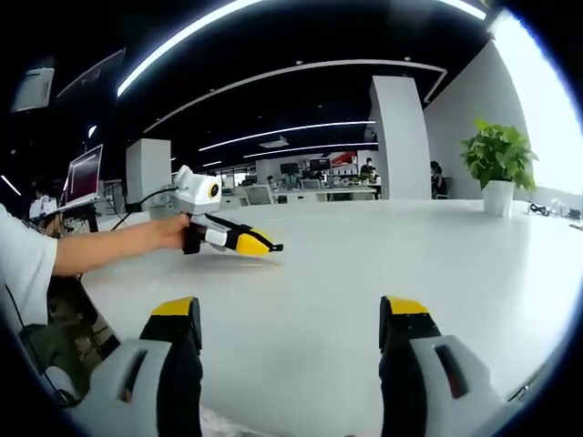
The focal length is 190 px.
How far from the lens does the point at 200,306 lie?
0.189m

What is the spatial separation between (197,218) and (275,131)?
4.852m

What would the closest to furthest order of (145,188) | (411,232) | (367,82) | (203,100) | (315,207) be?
1. (411,232)
2. (315,207)
3. (367,82)
4. (203,100)
5. (145,188)

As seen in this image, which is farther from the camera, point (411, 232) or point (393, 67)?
point (393, 67)

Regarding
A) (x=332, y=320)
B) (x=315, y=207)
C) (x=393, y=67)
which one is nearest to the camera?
(x=332, y=320)

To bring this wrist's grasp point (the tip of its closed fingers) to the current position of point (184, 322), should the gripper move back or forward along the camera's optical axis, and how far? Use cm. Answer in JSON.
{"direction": "back", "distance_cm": 5.5}

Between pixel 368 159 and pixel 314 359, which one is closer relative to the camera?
pixel 314 359

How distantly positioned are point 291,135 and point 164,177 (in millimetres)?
3729

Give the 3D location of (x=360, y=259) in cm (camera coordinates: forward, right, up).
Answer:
(29.6, 11.4, -6.9)

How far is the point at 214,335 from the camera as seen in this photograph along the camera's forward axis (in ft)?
0.470

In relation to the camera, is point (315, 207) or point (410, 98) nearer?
point (315, 207)

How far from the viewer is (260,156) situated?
482.7 cm

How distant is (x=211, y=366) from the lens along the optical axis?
106 mm

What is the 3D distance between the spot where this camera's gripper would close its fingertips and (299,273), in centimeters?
14.4

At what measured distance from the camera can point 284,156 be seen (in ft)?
16.231

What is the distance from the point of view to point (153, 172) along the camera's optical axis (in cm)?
414.4

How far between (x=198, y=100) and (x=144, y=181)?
262.5 cm

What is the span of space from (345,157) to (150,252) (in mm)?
5030

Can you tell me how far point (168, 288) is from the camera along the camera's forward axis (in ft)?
0.741

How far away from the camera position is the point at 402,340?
2.43 inches

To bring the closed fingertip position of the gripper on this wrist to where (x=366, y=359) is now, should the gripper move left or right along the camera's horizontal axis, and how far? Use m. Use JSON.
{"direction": "right", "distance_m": 0.045}

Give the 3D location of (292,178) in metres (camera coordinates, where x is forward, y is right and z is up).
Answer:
(4.846, 0.057, 0.992)

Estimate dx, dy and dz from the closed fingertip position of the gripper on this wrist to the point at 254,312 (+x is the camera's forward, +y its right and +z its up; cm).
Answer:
(5.5, -4.9, -4.4)

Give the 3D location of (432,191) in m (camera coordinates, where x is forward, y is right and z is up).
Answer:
(2.572, 2.376, 0.439)

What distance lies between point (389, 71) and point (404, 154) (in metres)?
1.397

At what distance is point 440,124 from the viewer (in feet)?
7.528

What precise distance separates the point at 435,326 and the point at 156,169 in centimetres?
577.9
